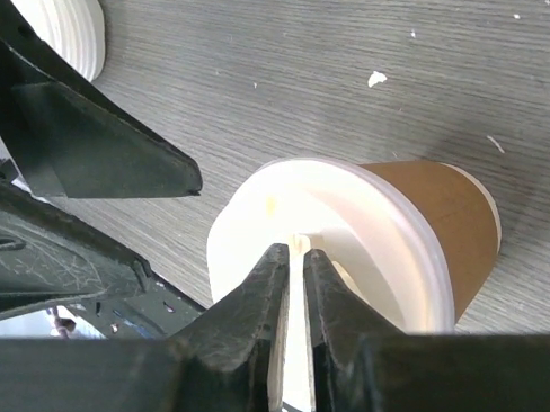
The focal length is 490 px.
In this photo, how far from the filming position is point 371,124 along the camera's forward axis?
0.783 feet

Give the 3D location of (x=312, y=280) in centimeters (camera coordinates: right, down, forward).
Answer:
(0.9, 1.7, 11.2)

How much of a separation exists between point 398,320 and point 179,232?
0.267 meters

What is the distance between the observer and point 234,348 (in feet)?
0.240

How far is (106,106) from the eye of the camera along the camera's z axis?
177 millimetres

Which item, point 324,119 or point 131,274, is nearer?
point 131,274

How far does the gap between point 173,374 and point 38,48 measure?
6.74 inches

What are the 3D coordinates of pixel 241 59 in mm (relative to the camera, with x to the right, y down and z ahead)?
(-19, -88, 290)

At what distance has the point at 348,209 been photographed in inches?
5.28

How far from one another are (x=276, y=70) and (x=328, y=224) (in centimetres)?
16.0

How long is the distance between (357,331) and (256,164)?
22.4 cm

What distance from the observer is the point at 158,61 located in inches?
13.67

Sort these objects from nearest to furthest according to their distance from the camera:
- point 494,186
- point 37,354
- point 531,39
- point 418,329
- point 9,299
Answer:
1. point 37,354
2. point 418,329
3. point 9,299
4. point 531,39
5. point 494,186

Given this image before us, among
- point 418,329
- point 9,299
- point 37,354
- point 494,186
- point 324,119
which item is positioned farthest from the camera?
point 324,119

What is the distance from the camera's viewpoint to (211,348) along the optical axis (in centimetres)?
7.4

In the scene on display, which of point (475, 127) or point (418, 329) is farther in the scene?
point (475, 127)

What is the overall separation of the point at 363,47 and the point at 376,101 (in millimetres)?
27

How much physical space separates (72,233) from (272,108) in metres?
0.167

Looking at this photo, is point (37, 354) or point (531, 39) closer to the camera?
point (37, 354)

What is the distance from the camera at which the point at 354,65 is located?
23.8cm

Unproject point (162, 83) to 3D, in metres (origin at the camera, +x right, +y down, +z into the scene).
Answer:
(-0.079, -0.087, 0.349)

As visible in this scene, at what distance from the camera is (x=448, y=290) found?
0.133m

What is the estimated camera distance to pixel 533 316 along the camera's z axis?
7.98 inches
